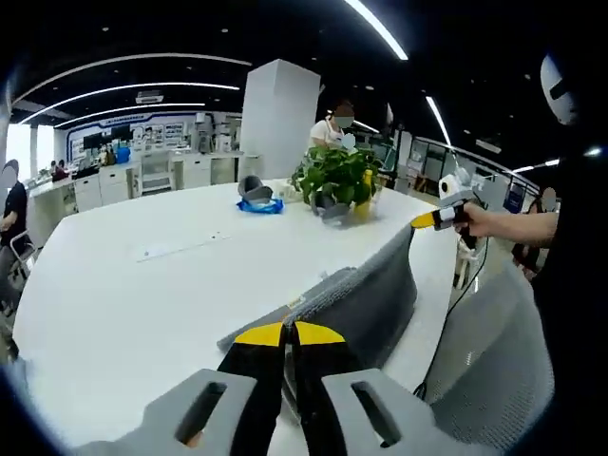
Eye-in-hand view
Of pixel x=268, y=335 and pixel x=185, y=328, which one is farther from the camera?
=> pixel x=185, y=328
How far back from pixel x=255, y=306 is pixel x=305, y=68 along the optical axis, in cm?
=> approximately 247.5 cm
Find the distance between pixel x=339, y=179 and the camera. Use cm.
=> approximately 75.1 cm
